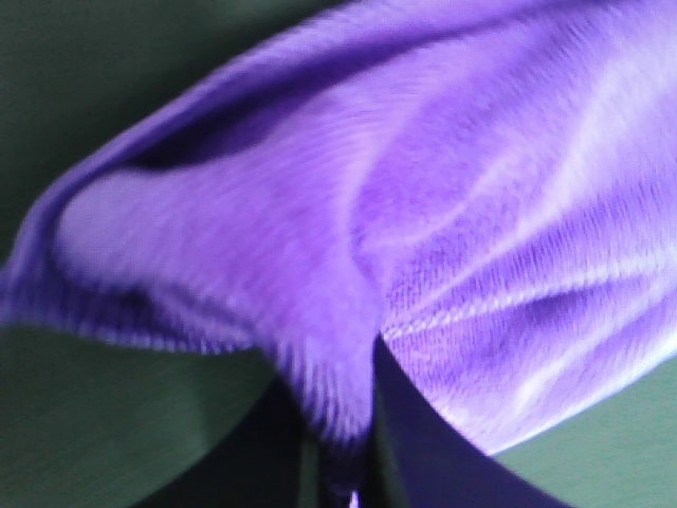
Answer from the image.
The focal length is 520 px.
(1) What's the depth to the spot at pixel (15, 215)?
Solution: about 4.1 inches
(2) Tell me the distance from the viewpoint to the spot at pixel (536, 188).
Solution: about 5.6 inches
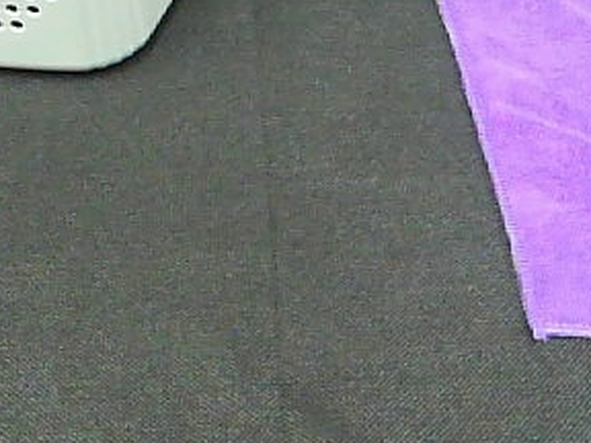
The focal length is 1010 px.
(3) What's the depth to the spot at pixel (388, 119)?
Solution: about 19.8 inches
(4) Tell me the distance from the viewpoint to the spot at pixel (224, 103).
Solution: about 20.2 inches
